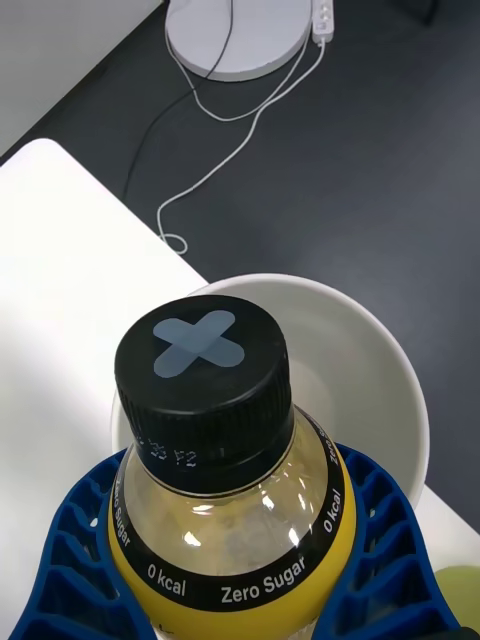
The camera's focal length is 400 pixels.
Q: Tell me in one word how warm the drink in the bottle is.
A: Unknown
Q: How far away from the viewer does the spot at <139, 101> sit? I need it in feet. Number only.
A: 5.1
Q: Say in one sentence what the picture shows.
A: The picture shows a blue gripper holding a black-capped bottle near a white round container at the edge of a white table.
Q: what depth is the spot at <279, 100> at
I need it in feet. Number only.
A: 4.8
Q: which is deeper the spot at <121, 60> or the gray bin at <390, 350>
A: spot at <121, 60>
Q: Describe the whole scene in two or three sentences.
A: A bottle with a black cap and a yellow and black label is held between two blue ribbed gripper fingers, in front of a round white container. The container is by the edge of a white table. Beyond it is a dark floor with a white round base, thin cables and part of a white power strip.
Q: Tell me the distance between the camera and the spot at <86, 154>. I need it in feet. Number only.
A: 5.0
